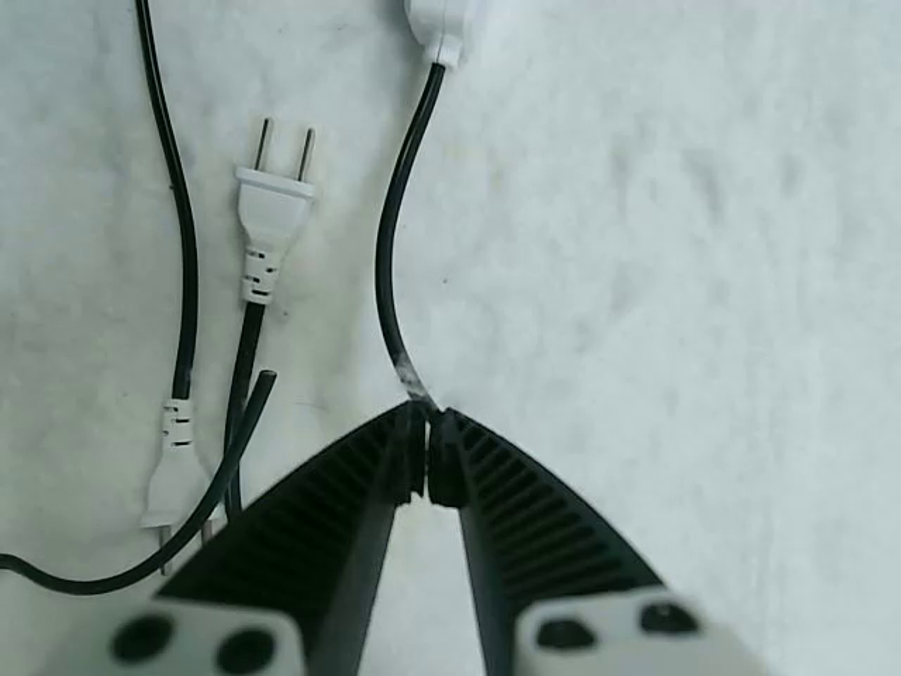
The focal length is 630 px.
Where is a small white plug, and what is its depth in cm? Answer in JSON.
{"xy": [273, 203], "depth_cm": 18.5}
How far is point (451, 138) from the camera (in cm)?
18.9
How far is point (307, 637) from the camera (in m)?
0.07
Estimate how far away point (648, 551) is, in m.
0.20
